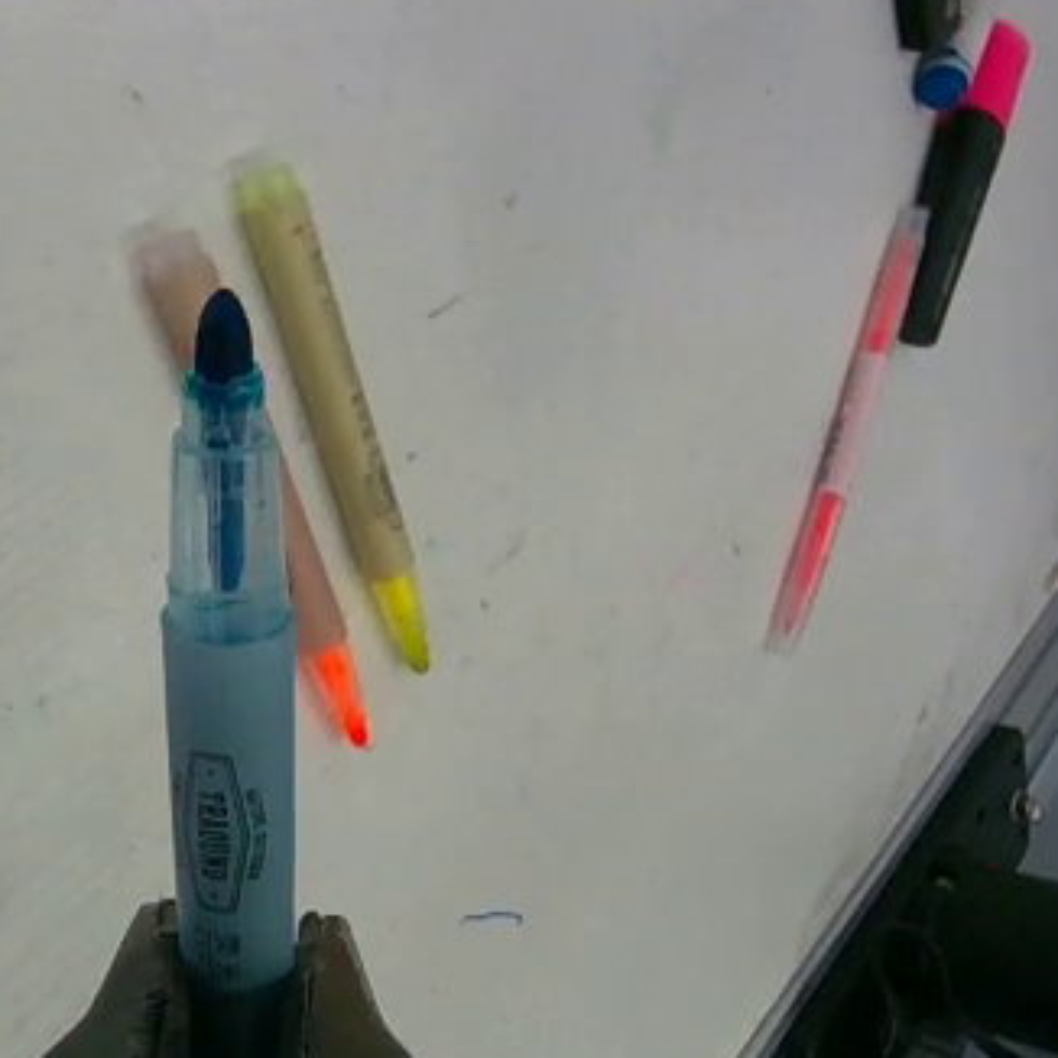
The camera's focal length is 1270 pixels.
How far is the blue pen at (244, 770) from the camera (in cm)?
10.6
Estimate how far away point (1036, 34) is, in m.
0.464
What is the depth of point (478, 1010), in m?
0.315
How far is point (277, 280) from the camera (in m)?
0.229
